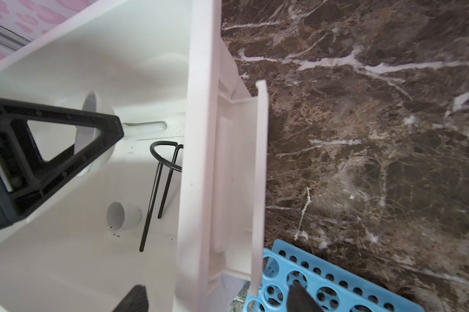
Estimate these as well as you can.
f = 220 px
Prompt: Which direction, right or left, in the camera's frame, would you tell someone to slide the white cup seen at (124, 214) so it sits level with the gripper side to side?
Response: Right.

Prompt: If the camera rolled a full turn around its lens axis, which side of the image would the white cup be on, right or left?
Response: Left.

